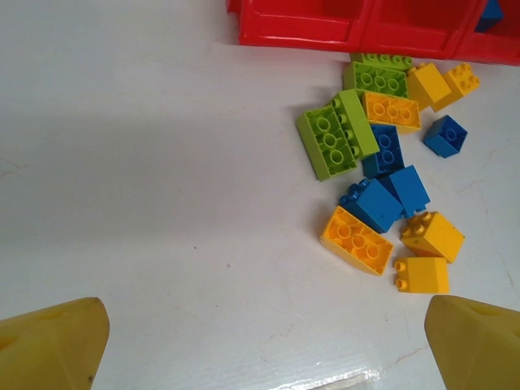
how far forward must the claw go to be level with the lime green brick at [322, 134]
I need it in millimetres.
219 mm.

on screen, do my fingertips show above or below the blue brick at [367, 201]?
Below.

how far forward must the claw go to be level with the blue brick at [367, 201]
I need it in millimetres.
174 mm.

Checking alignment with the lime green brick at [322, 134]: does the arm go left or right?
Right.

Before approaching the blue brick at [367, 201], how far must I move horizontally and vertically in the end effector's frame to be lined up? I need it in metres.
Right: 0.089 m, down: 0.051 m.

